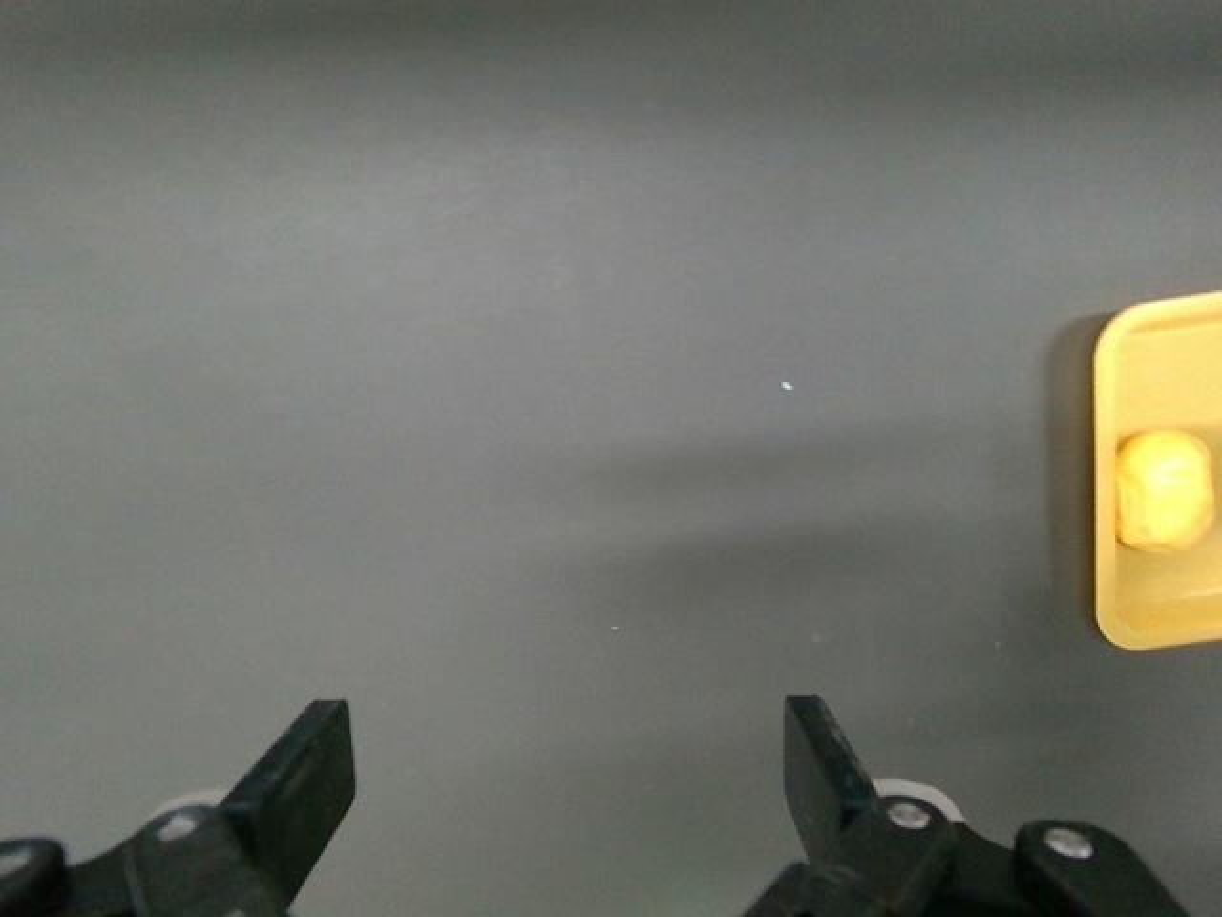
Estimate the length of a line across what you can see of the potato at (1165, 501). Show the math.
Real size: about 8.7 cm
Endpoints: (1165, 430), (1165, 551)
Apparent size = 551 - 430 = 121 px
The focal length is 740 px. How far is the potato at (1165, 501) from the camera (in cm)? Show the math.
Depth = focal length * real size / apparent size = 740 * 8.7 / 121 = 53.2 cm
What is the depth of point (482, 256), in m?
0.522
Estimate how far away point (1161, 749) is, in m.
0.616
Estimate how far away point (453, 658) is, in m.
0.581
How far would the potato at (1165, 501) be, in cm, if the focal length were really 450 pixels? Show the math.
Depth = focal length * real size / apparent size = 450 * 8.7 / 121 = 32.4 cm
